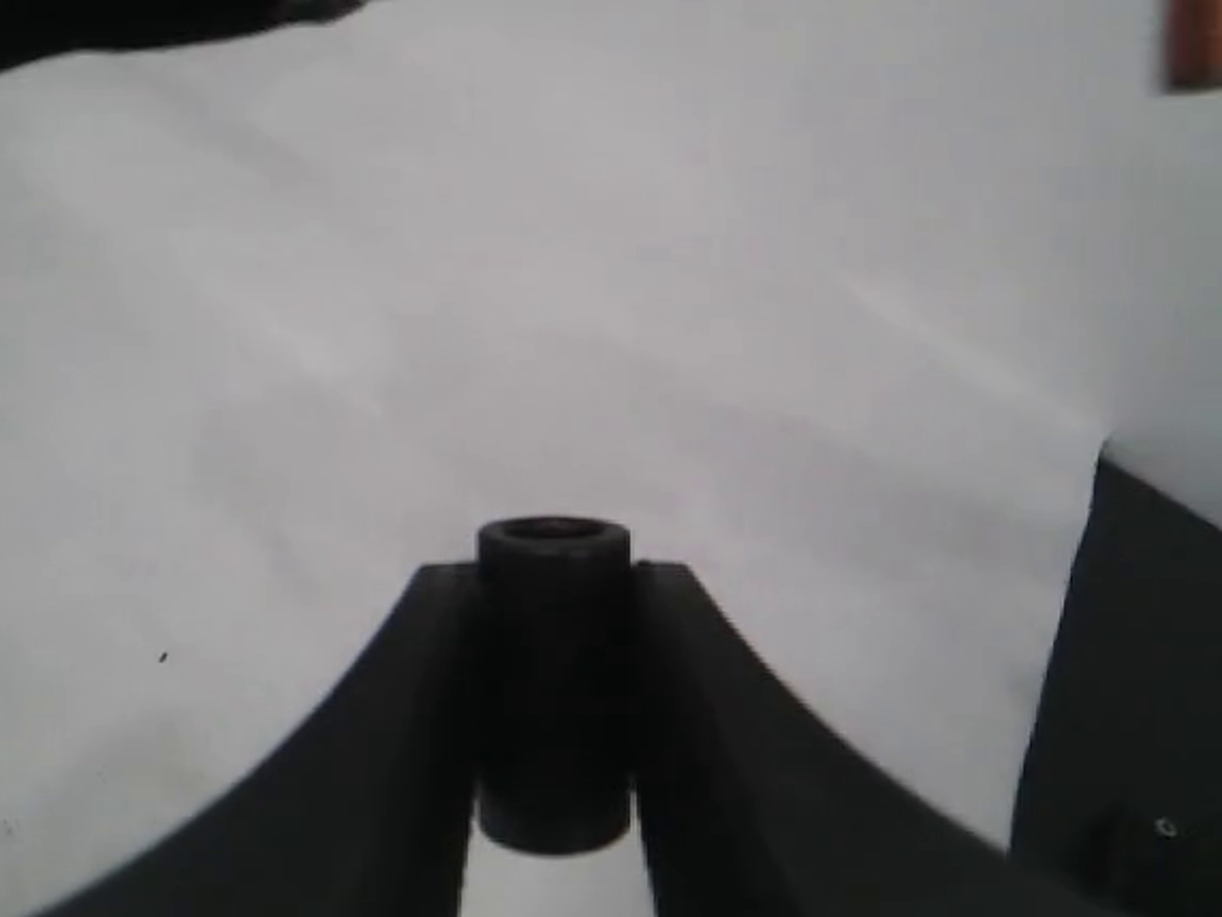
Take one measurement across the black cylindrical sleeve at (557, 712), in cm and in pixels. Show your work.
Actual size ≈ 3.4 cm
Edge pixels: (556, 516), (558, 855)
Size in the image = √((558 - 556)² + (855 - 516)²) = 339 px
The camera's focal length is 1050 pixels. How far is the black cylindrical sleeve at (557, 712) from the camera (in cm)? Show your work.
Distance from the camera = focal length × actual size / size in the image = 1050 × 3.4 / 339 = 10.5 cm
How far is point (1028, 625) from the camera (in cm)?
52.3
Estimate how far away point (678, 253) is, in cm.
72.6
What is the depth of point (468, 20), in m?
0.766
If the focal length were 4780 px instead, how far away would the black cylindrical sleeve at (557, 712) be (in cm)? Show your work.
Distance from the camera = focal length × actual size / size in the image = 4780 × 3.4 / 339 = 47.9 cm
